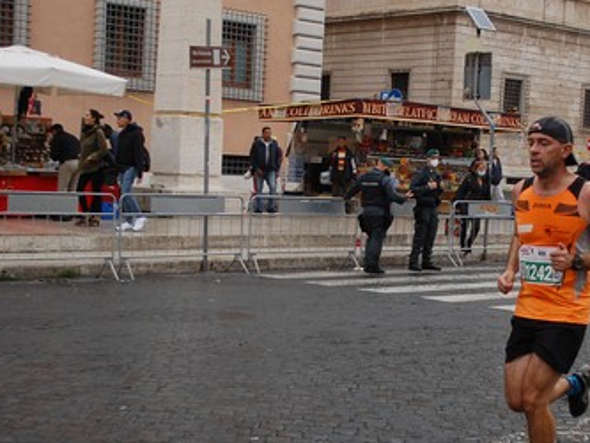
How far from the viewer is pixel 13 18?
1004 inches

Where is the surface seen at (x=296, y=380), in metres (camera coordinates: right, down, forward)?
(0.01, 1.16, 8.24)

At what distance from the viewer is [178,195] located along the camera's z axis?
1557cm

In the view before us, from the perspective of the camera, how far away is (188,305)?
12212 millimetres

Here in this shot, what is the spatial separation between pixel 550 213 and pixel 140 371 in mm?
3869

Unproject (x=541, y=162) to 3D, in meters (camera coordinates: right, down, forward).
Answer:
(1.23, -0.30, 5.56)

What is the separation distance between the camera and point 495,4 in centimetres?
3764

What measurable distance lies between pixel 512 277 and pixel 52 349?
4.53 meters

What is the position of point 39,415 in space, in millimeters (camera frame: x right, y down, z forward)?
(-1549, 1182, 6925)

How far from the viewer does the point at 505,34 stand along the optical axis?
38.2 metres

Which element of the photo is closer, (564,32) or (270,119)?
(270,119)

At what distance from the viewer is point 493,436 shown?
674 cm

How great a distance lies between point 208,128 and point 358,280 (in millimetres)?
4060

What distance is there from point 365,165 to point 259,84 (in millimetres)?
5154

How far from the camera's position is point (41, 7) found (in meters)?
25.8

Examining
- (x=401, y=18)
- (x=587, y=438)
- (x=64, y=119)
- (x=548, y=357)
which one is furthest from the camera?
(x=401, y=18)

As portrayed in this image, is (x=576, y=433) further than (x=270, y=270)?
No

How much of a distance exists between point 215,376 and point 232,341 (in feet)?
5.26

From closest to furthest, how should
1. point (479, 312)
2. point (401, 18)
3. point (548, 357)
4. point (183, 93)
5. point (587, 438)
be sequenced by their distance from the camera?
point (548, 357)
point (587, 438)
point (479, 312)
point (183, 93)
point (401, 18)

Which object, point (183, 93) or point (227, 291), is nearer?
point (227, 291)

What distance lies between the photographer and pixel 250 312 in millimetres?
11742

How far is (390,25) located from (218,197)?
81.6ft

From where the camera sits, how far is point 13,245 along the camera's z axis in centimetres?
1416
